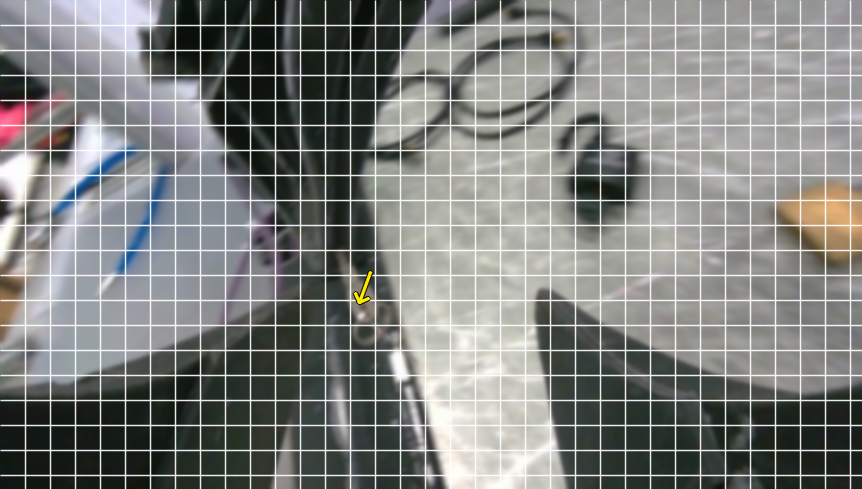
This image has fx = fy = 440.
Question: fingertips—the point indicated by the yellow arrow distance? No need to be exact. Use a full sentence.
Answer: Distance from the claw tips to the point indicated by the yellow arrow is estimated at 40 mm.

